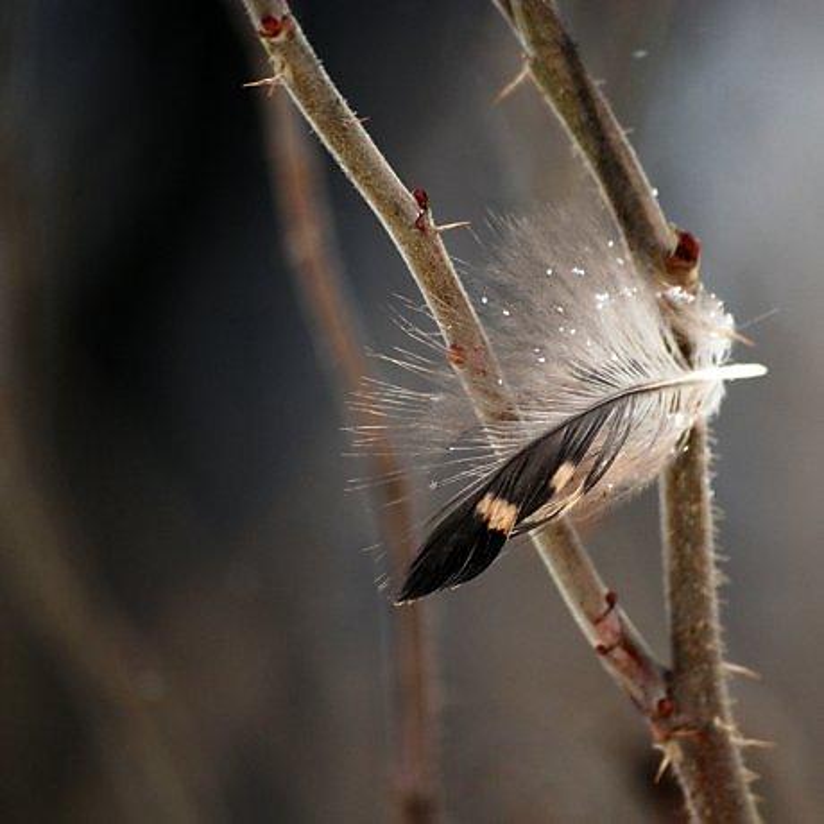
Need depth of the feather located at (561, 391) from the camera. In millimetres, please. Just the number.
195
Checking: how far is the point at (688, 581) from my camera right now? In millimetres, please. Just the number.
209
Tell me how far into the scene the point at (557, 95) sits, measured from the camera. In millimetres, please. Just the number.
203
Give me the depth of the point at (593, 599). In millimetres, please. Just the number.
204
